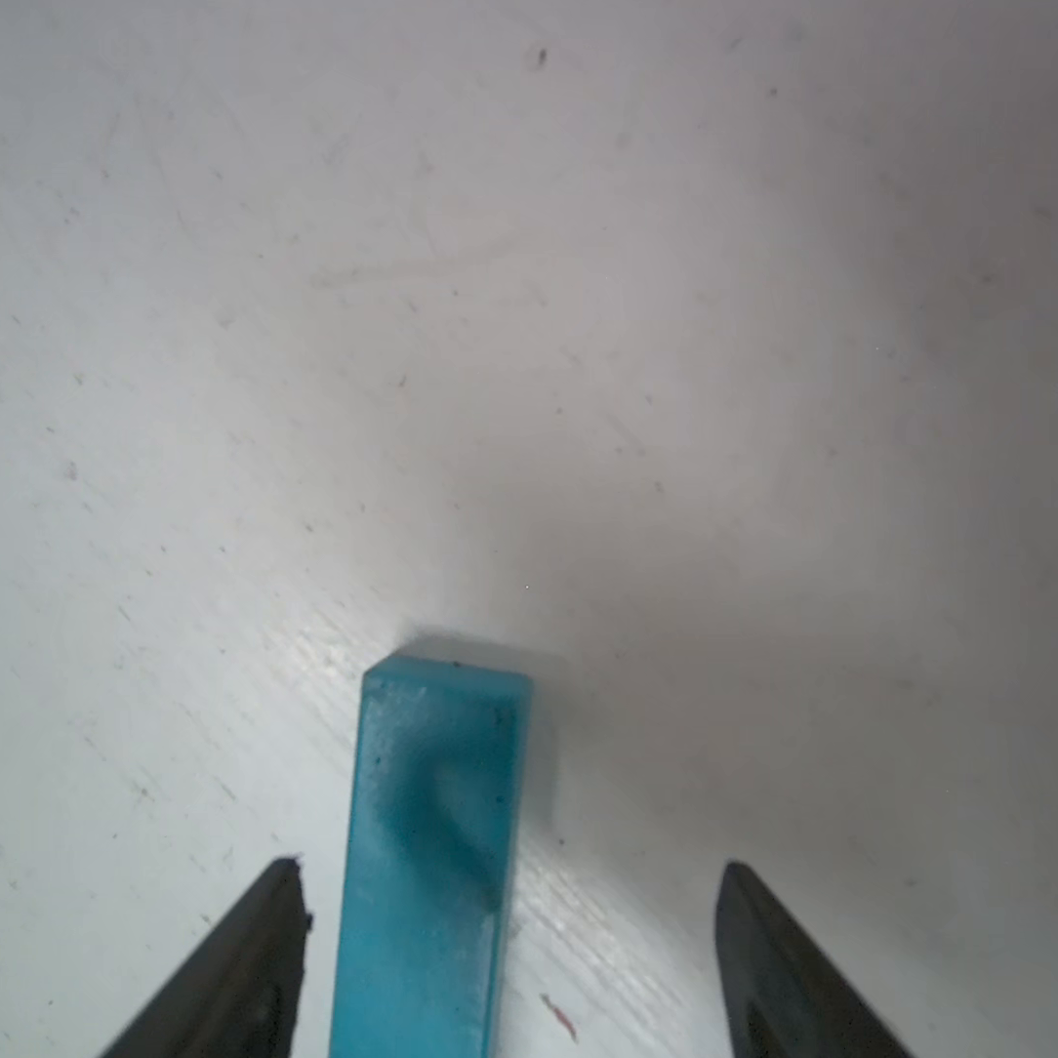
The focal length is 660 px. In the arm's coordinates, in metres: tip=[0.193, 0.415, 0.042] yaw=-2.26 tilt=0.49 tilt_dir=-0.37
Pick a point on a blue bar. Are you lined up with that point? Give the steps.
Blue bar: at (440, 715)
Where the gripper would land: (517, 841)
Offset right in the picture ≈ -0.013 m
Offset up in the picture ≈ 0.020 m
Picture right, in the arm's axes = (cos(yaw), sin(yaw)) = (cos(-2.26), sin(-2.26)) = (-0.636, -0.772)
Picture up, in the arm's axes = (-sin(yaw), cos(yaw)) = (0.772, -0.636)
Move = offset right × picture right + offset up × picture up = -0.013 × (-0.636, -0.772) + 0.020 × (0.772, -0.636) = (0.024, -0.003) m
Target = tip + move = (0.193, 0.415) + (0.024, -0.003) = (0.217, 0.412) m
Length of the move = √(0.024² + (-0.003)²) = 0.024 m
Lined up (within 0.02 m)? 0.024 ≥ 0.02, so no
